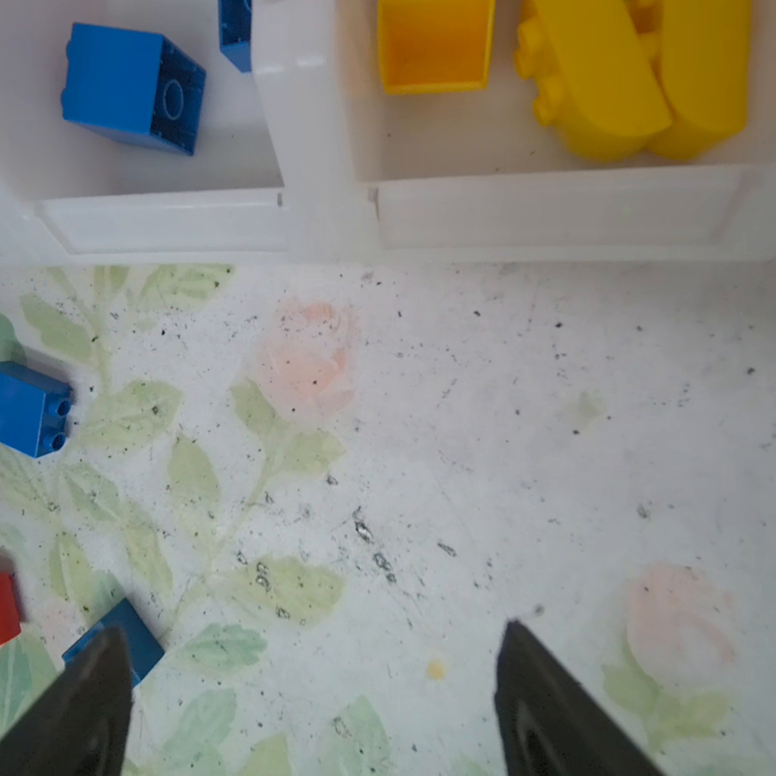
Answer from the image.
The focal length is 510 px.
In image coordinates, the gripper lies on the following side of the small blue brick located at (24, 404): right.
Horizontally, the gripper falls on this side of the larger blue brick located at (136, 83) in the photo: right
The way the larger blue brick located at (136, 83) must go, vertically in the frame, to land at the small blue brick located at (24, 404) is down.
